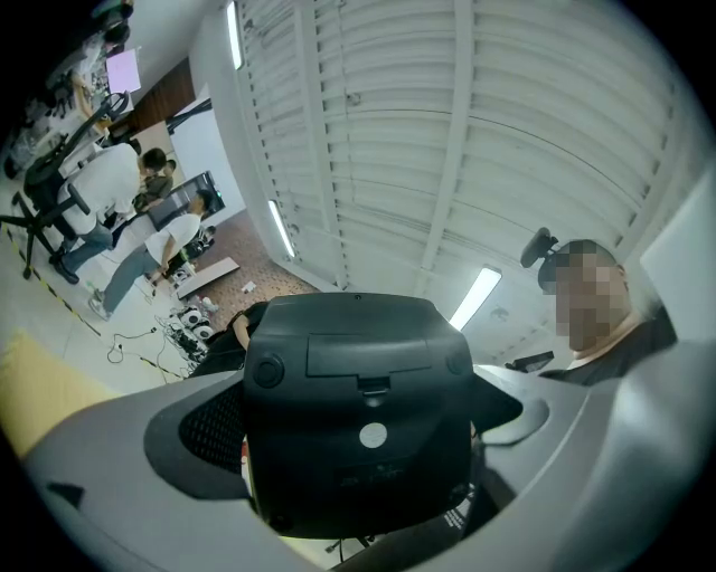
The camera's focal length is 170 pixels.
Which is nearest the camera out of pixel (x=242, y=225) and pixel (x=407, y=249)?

Pixel (x=242, y=225) and pixel (x=407, y=249) differ in depth, and the closer of them is pixel (x=407, y=249).

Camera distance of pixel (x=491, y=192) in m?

The z-distance from the camera to pixel (x=491, y=192) is 1.19 m.

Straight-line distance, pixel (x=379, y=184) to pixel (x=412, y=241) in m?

A string stretched from pixel (x=379, y=184) to pixel (x=412, y=241) would measure 0.82 m.

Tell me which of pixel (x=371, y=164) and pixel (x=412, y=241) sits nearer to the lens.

Of pixel (x=412, y=241) and pixel (x=371, y=164), the one nearer the lens is pixel (x=371, y=164).

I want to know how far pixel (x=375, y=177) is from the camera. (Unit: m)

In this image, the depth of pixel (x=375, y=177) is roughly 1.76 m.

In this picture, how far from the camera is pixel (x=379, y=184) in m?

The distance from the camera to pixel (x=379, y=184) is 1.80 m.

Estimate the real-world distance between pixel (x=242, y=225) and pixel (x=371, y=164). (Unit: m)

The straight-line distance between pixel (x=242, y=225) and pixel (x=371, y=164) is 6.92 m.

